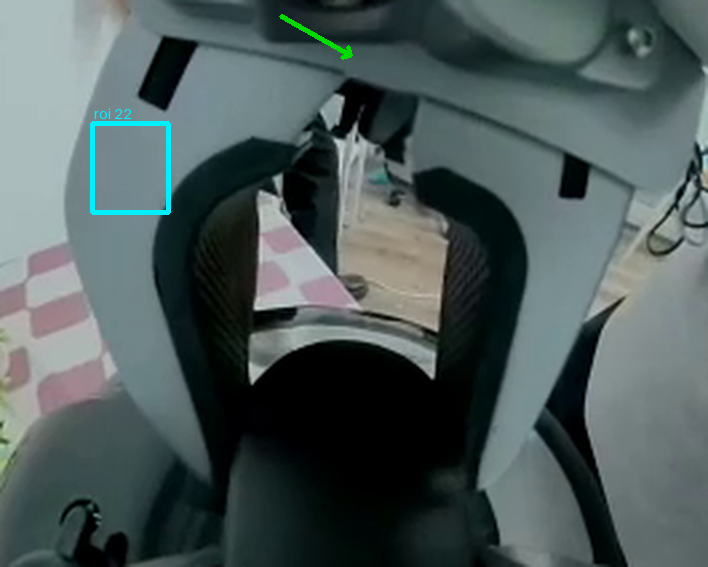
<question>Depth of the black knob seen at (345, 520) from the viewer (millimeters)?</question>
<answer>About 75 millimeters</answer>
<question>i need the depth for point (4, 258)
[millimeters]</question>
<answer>About 512 millimeters</answer>
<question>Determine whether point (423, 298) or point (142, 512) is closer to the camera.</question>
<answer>Point (142, 512)</answer>
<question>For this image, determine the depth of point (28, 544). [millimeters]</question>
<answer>About 79 millimeters</answer>
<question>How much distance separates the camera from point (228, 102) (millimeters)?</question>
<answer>About 78 millimeters</answer>
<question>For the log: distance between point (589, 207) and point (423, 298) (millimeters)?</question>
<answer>About 1635 millimeters</answer>
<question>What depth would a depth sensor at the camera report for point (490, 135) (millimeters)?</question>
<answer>About 82 millimeters</answer>
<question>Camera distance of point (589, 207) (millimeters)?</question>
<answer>About 87 millimeters</answer>
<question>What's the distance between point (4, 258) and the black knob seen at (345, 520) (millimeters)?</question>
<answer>About 702 millimeters</answer>
